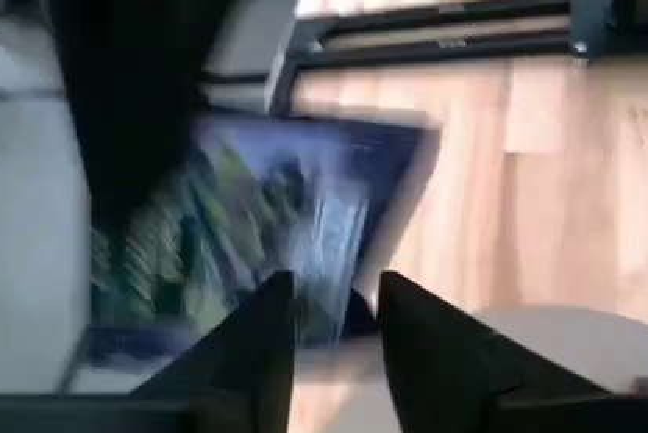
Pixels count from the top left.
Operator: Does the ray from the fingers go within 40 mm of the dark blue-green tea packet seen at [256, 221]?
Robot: yes
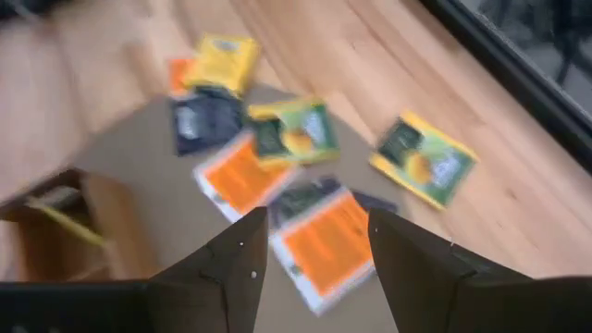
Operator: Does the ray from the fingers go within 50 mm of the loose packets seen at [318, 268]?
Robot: no
